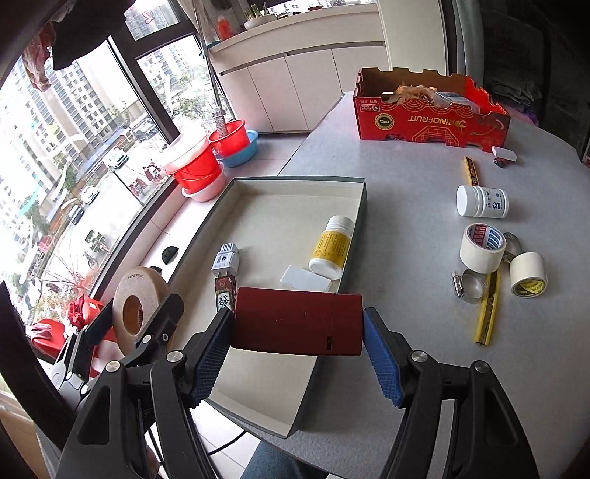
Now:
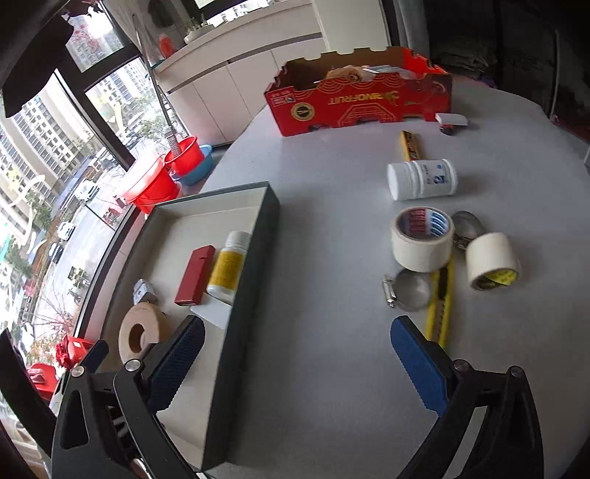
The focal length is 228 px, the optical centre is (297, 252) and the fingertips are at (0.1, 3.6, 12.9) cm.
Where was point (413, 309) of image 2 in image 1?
[471, 301]
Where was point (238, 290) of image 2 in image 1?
[345, 267]
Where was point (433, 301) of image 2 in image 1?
[485, 297]
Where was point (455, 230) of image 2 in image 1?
[503, 246]
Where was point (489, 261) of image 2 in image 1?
[528, 272]
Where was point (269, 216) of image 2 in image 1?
[363, 209]
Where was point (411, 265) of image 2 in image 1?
[473, 266]
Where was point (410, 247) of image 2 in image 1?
[477, 252]
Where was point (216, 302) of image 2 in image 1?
[312, 276]
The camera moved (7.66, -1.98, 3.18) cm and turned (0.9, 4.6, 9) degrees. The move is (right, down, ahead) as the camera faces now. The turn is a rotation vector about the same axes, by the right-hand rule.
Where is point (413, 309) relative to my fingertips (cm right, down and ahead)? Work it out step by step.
In image 1: (471, 301)
Lens distortion: too large to triangulate
Depth by eye ≈ 16.0 cm
Right of the camera ≈ 9.2 cm
Down from the camera ≈ 4.5 cm
Offset = (right, down, depth) − fingertips = (9.2, 4.5, 16.0) − (0.1, 3.6, 12.9) = (9.1, 0.9, 3.1) cm
Is that point where the fingertips would close? no
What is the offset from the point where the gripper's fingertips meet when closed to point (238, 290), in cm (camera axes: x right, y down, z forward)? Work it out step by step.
In image 1: (345, 267)
Lens distortion: small
Without the rotation = (345, 267) rotated by (-0.9, -4.6, -9) degrees = (328, 264)
Shift in x = 328 − 238 = 90 px
Pixels from centre = 328 − 297 = 31 px
Depth = (focal length × move right − pixels from centre × move ahead) / shift = (228 × 7.66 − 31 × 3.18) / 90 = (1746.48 − 98.58) / 90 = 1647.9 / 90 = 18.3 cm
Right of the camera ≈ -4.9 cm
Down from the camera ≈ 3.2 cm
Offset = (right, down, depth) − fingertips = (-4.9, 3.2, 18.3) − (0.1, 3.6, 12.9) = (-5.0, -0.4, 5.4) cm
Is that point where the fingertips would close? no
